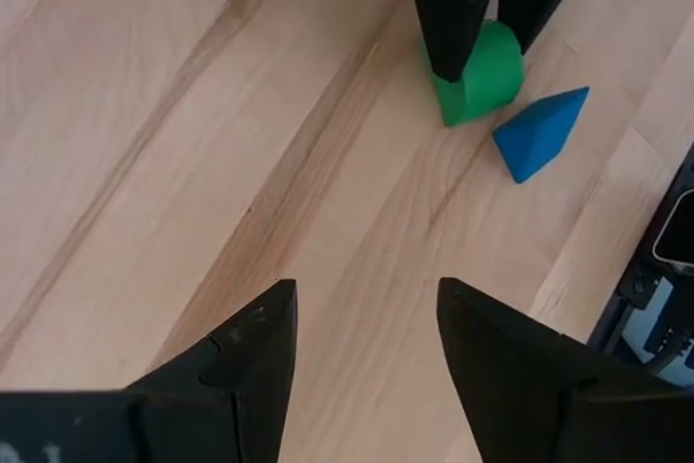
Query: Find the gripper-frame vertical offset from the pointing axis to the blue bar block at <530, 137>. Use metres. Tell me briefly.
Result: It's 0.027 m up in the gripper's frame.
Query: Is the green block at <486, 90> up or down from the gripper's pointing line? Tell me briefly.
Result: Shift up.
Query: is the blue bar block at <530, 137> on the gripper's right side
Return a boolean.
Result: True
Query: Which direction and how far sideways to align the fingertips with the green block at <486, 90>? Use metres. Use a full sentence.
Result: The lateral shift required before the jaws line up with the green block at <486, 90> is 0.054 m right.
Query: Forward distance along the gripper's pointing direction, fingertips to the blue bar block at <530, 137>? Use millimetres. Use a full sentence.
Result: Along where the gripper points, the separation between its tips and the blue bar block at <530, 137> is 90 mm.
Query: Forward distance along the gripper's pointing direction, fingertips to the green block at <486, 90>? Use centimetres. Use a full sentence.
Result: Ignoring sideways offset, the green block at <486, 90> is ahead of the fingertips along the approach axis by 8.3 cm.
